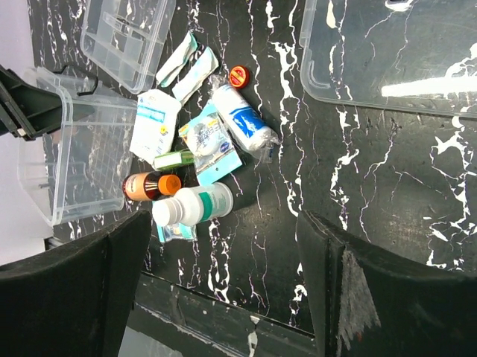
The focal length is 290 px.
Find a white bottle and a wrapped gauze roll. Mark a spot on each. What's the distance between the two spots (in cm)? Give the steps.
White bottle: pixel (195, 206), depth ≈ 32.9 cm
Wrapped gauze roll: pixel (240, 120), depth ≈ 32.3 cm
Gap in the image plane ≈ 10.8 cm
Depth gap = 32.9 - 32.3 = 0.6 cm
Straight-line distance = sqrt(gap in the image plane^2 + depth gap^2) = sqrt(10.8^2 + 0.6^2) = 10.8 cm
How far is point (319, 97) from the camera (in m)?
0.29
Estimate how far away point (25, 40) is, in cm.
72.7
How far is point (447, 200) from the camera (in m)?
0.24
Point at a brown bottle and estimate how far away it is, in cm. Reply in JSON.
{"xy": [150, 185], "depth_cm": 42.0}
